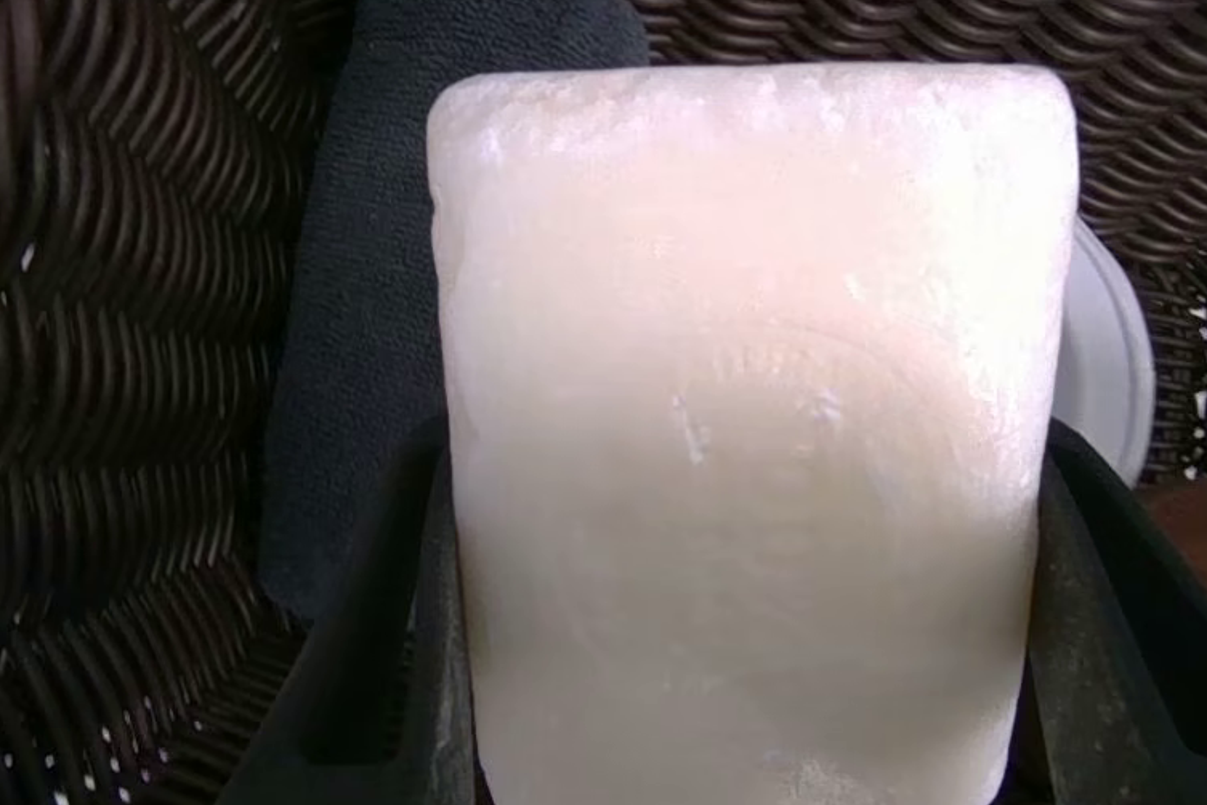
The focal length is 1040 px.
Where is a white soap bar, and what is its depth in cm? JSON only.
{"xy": [749, 247], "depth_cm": 9.0}
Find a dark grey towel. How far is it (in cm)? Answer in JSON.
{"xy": [457, 18], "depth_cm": 18.7}
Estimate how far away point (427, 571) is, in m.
0.091
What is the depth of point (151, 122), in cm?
15.9
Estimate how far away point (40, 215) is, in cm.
13.6
